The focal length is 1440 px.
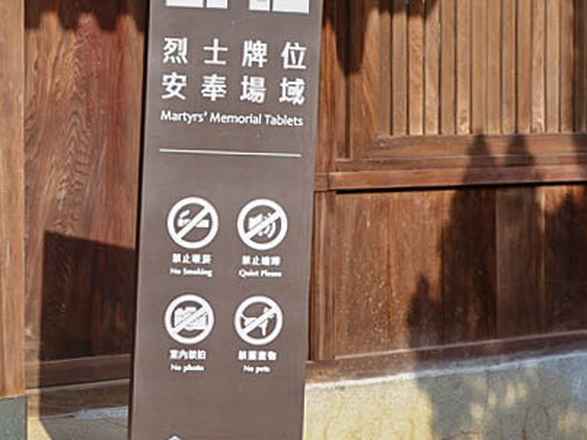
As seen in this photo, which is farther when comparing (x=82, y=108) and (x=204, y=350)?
(x=82, y=108)

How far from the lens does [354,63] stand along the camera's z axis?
23.6 ft

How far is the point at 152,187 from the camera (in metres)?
3.96

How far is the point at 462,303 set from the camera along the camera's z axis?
25.7 ft

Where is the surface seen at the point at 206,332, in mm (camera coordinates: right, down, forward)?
(-246, 318, 4053)

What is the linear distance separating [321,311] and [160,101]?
132 inches

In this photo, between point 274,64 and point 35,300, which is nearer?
point 274,64

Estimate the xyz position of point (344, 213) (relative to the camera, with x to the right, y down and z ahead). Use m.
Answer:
(0.25, -0.03, 7.29)

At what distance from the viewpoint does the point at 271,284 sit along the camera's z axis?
410 cm

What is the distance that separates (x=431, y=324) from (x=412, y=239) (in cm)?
48

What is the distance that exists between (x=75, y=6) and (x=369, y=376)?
2467 millimetres

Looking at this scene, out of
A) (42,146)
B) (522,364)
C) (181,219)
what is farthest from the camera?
(522,364)

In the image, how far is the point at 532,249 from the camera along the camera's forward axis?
317 inches

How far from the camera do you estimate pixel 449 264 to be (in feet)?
25.4

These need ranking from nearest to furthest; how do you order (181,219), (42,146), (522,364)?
(181,219)
(42,146)
(522,364)

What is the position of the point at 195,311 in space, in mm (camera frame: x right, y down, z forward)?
(-274, 256, 4040)

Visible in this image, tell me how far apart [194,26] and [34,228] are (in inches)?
104

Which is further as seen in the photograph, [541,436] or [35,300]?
[541,436]

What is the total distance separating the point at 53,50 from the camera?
20.9 ft

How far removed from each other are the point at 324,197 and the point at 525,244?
1.42 m

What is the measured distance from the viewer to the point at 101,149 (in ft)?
21.4

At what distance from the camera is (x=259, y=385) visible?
4105mm

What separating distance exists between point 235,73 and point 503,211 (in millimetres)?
4125
